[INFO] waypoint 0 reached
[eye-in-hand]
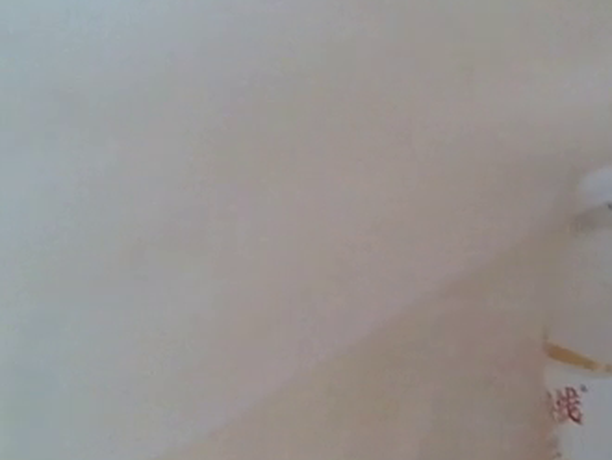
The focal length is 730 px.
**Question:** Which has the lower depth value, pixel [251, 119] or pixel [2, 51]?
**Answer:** Pixel [251, 119].

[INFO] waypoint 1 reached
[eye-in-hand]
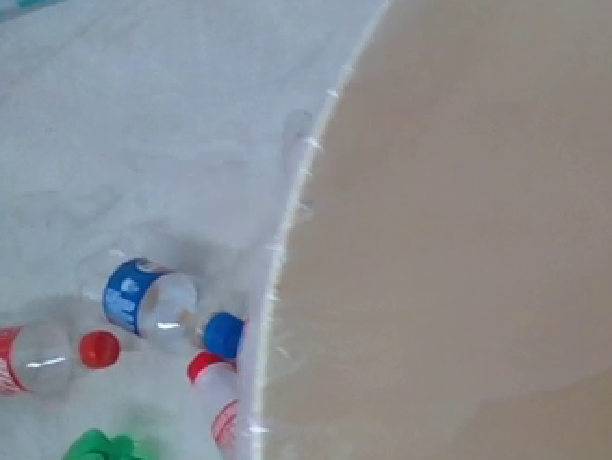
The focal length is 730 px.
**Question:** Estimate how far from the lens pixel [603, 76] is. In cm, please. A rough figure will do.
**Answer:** 19 cm.

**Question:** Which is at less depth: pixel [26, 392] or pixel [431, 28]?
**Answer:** Pixel [431, 28].

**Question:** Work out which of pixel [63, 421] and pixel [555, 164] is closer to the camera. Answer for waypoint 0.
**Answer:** Pixel [555, 164].

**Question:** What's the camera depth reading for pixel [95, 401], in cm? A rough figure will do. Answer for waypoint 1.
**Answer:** 62 cm.

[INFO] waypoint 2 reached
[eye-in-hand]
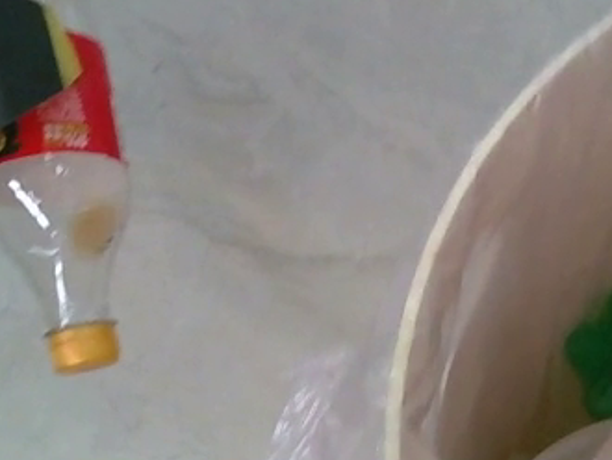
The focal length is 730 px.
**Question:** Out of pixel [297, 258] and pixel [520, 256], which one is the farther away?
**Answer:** Pixel [297, 258].

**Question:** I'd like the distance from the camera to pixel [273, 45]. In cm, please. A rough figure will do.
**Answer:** 60 cm.

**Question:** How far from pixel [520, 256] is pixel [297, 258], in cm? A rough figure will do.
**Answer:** 30 cm.

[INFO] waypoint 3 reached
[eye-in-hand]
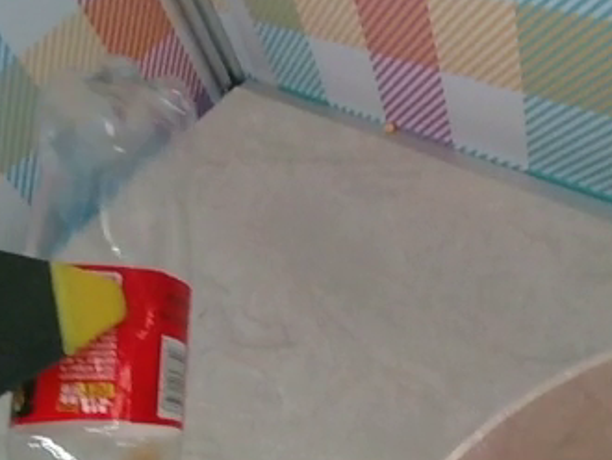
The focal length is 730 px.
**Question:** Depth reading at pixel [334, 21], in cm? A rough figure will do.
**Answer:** 73 cm.

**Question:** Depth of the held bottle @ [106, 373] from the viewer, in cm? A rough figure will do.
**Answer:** 29 cm.

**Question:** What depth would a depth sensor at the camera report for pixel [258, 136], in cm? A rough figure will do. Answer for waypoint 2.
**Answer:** 56 cm.

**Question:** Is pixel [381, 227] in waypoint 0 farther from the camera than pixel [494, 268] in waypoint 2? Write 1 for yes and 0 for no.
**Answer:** 1

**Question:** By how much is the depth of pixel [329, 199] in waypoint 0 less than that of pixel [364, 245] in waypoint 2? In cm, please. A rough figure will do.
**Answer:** 10 cm.

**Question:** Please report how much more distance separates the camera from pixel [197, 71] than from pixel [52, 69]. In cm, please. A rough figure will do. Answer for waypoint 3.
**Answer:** 13 cm.

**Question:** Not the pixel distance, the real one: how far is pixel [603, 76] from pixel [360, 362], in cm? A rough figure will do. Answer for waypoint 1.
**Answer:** 10 cm.

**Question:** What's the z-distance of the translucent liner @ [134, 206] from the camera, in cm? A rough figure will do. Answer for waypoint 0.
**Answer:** 44 cm.

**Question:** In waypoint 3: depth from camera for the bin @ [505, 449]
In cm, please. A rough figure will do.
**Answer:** 21 cm.

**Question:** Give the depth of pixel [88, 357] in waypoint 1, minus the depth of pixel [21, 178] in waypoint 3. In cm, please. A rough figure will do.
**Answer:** -23 cm.

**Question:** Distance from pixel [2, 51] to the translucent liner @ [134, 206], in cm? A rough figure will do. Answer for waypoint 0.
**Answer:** 16 cm.

